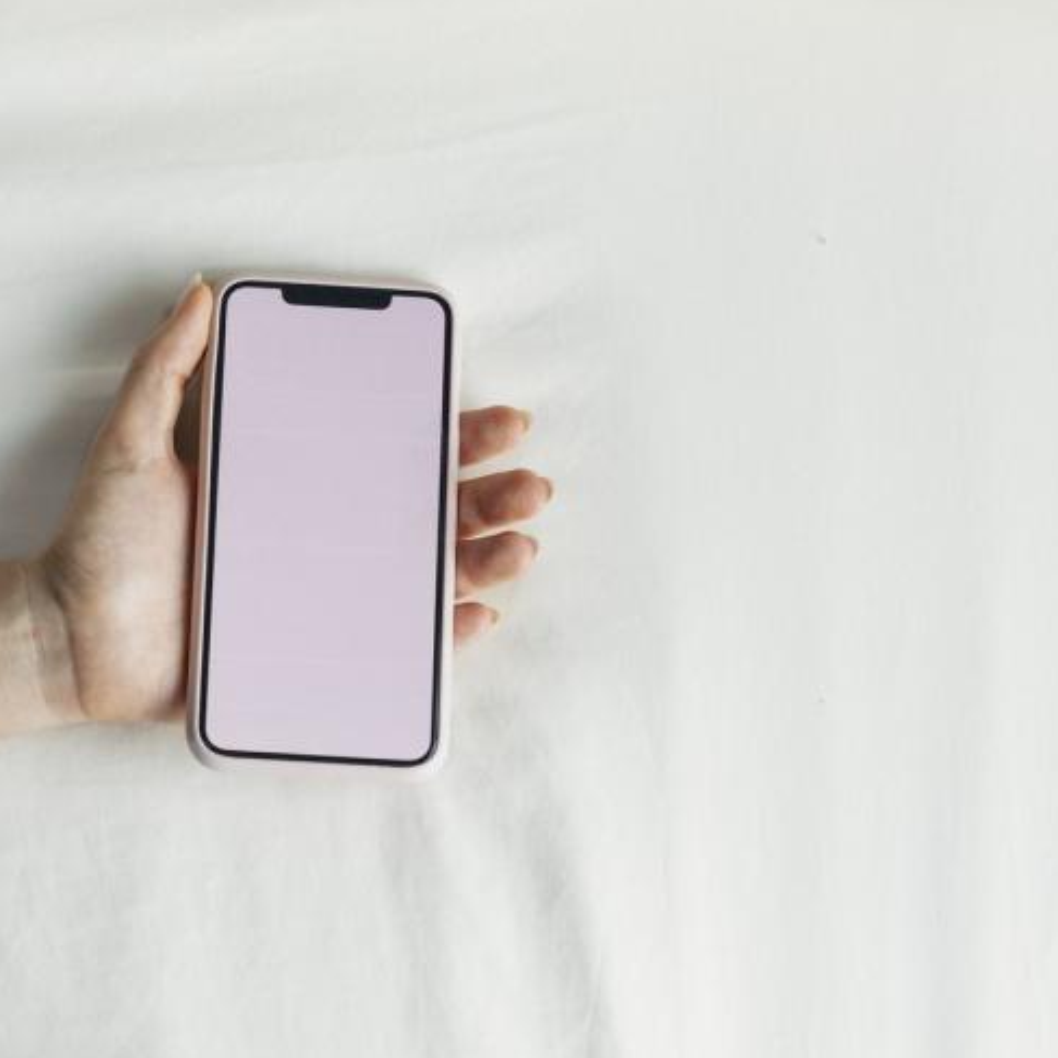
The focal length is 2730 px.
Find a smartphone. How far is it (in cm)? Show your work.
Pixel: (326, 525)
Edges: (315, 762), (332, 282)
Size in pixels = √((332 − 315)² + (762 − 282)²) = 480 px
Actual size ≈ 15.0 cm
Depth = focal length × actual size ÷ size in pixels = 2730 × 15.0 ÷ 480 = 85.3 cm
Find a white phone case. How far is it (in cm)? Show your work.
Pixel: (204, 547)
Edges: (313, 768), (334, 278)
Size in pixels = √((334 − 313)² + (768 − 278)²) = 490 px
Actual size ≈ 15.3 cm
Depth = focal length × actual size ÷ size in pixels = 2730 × 15.3 ÷ 490 = 85.2 cm
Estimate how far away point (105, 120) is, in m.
0.885
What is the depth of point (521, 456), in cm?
86.9
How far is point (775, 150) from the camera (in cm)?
87.1
